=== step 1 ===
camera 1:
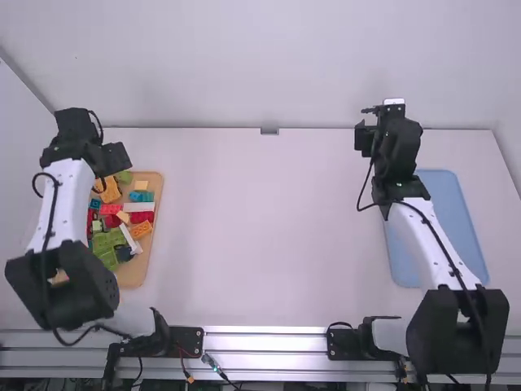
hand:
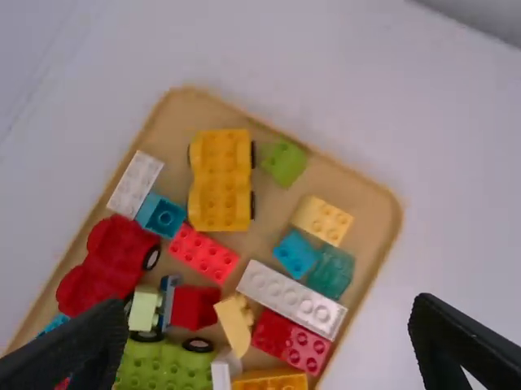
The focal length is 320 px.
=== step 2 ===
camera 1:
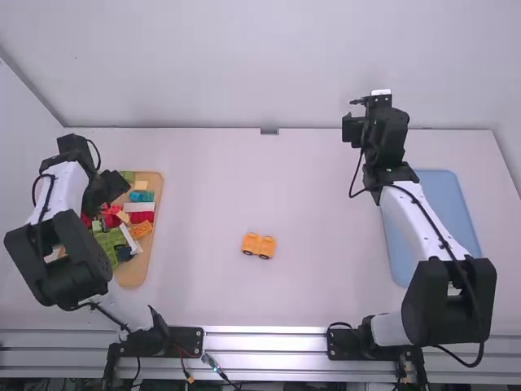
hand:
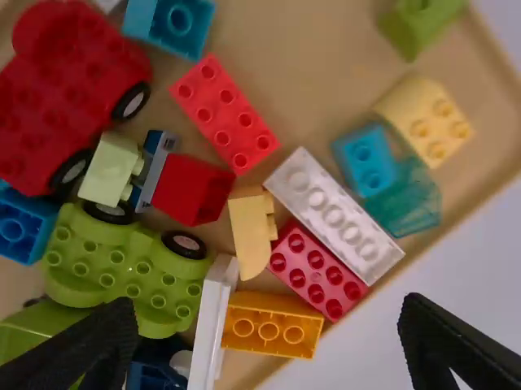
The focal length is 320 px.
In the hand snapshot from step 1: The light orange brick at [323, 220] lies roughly 0.207 m from the fingertips.
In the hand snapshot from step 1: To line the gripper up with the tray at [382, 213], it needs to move 0.111 m to the right.
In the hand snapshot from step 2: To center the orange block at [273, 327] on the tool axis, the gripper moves 0.004 m to the right and 0.092 m down.
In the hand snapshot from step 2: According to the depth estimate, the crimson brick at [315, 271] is 0.197 m from the camera.
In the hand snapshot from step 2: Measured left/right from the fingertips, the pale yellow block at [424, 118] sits 0.090 m to the right.
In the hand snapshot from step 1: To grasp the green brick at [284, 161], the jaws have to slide right.
